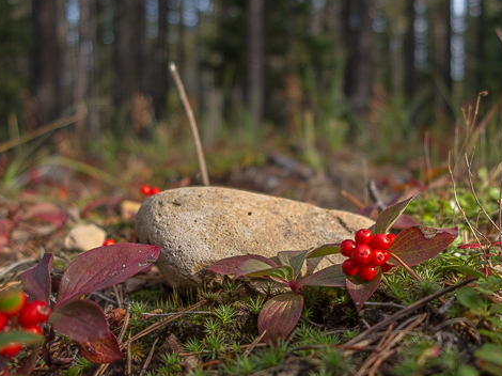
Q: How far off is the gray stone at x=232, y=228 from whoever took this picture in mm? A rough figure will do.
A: 325 millimeters
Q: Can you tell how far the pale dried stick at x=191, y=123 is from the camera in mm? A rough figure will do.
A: 425 millimeters
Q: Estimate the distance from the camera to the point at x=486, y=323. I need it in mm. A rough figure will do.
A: 249 millimeters
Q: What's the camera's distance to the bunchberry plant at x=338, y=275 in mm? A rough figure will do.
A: 273 millimeters
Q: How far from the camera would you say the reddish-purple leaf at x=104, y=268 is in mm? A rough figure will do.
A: 261 millimeters
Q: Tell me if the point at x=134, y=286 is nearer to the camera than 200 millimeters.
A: no
